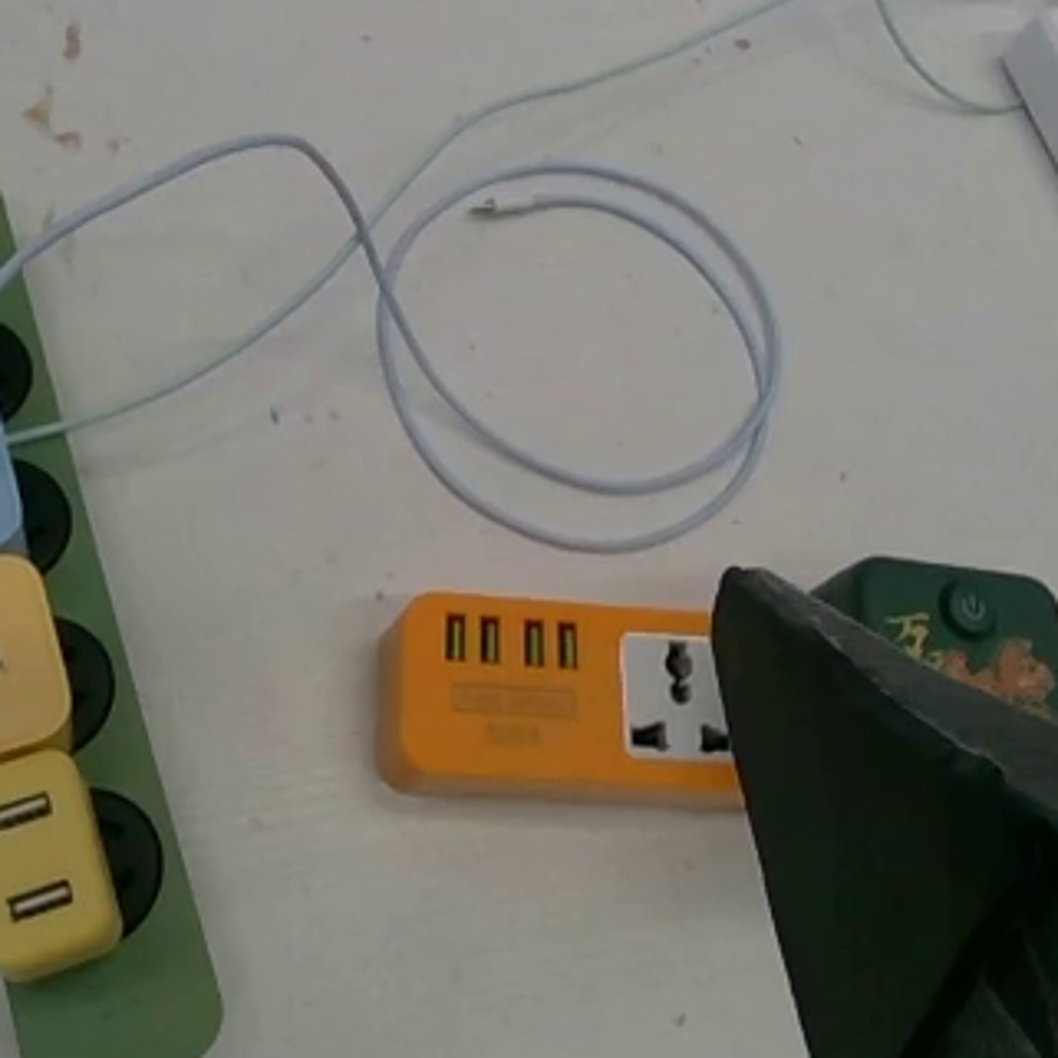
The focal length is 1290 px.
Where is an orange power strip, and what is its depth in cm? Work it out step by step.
Location: (509, 693)
Edges: (557, 795), (566, 605)
Apparent size = √((566 - 557)² + (795 - 605)²) = 190 px
True size ≈ 5.0 cm
Depth = focal length · true size / apparent size = 1290 · 5.0 / 190 = 33.9 cm
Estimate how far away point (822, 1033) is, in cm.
11.3
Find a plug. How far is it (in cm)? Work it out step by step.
Location: (28, 812)
Edges: (10, 762), (62, 970)
Apparent size = √((62 - 10)² + (970 - 762)²) = 214 px
True size ≈ 4.2 cm
Depth = focal length · true size / apparent size = 1290 · 4.2 / 214 = 25.3 cm
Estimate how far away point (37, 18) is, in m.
0.441
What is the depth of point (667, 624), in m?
0.355
